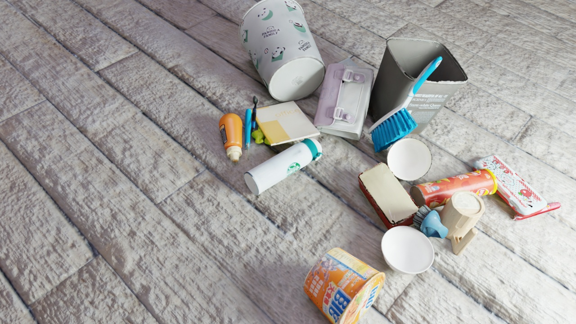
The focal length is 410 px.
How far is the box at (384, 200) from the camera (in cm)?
103.0
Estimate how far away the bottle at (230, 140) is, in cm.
115.1
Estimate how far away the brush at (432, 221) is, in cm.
96.2
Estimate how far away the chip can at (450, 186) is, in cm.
107.1
